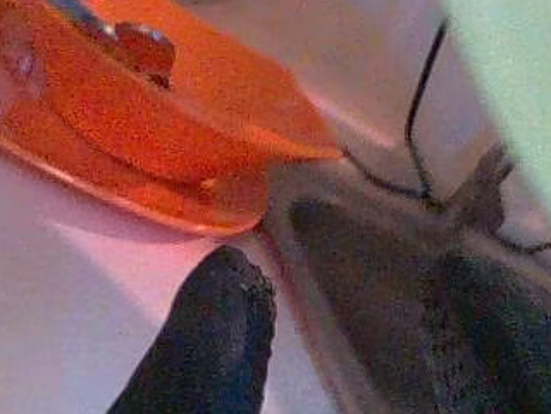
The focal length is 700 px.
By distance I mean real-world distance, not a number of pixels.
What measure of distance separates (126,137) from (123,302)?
88mm

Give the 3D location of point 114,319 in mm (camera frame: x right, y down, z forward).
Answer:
(-56, 40, 240)

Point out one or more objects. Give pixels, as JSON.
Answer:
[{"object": "orange bowl", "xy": [160, 83]}]

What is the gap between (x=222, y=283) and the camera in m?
0.09

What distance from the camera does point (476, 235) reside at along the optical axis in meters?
0.68

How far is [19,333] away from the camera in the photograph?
0.684ft

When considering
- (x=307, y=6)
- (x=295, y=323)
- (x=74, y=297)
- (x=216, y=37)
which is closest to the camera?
(x=74, y=297)

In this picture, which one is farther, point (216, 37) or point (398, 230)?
point (398, 230)

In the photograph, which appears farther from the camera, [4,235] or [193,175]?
[193,175]

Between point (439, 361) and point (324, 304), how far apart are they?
0.870 feet

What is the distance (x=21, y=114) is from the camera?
30.7 cm

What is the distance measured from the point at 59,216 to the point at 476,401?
0.745 feet

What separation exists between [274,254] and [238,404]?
29.9 centimetres

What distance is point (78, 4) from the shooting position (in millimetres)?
244

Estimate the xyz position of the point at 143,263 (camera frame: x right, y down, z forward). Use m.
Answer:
(-0.054, 0.023, 0.281)

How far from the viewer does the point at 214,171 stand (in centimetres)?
34.5

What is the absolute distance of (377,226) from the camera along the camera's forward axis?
1.760 ft

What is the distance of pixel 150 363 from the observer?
2.98 inches
